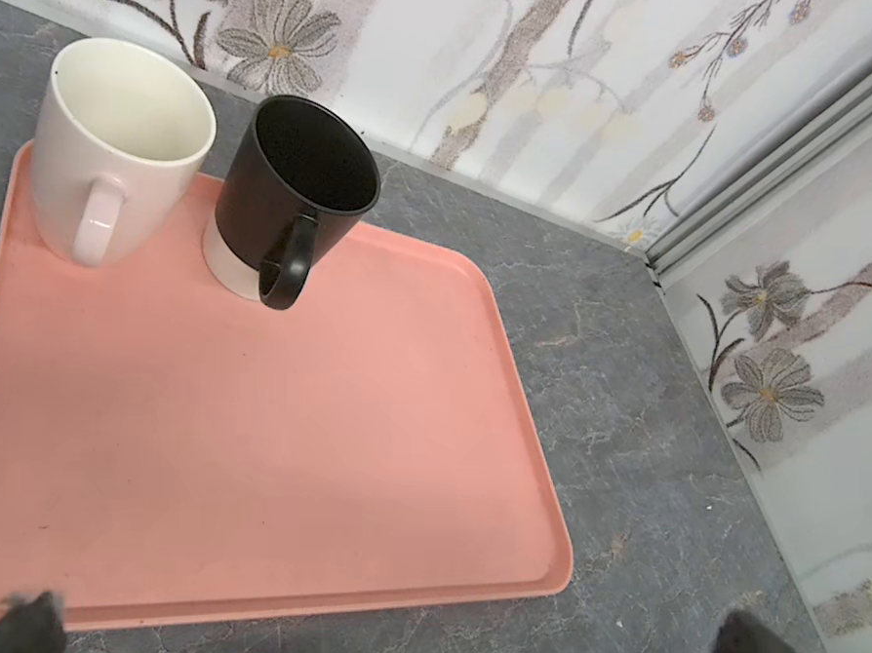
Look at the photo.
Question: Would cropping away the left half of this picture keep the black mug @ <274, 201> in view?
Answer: no

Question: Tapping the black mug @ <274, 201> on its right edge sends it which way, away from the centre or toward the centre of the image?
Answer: away from the centre

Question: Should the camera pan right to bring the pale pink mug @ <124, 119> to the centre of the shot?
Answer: no

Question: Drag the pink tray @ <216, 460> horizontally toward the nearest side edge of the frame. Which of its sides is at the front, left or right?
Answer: left

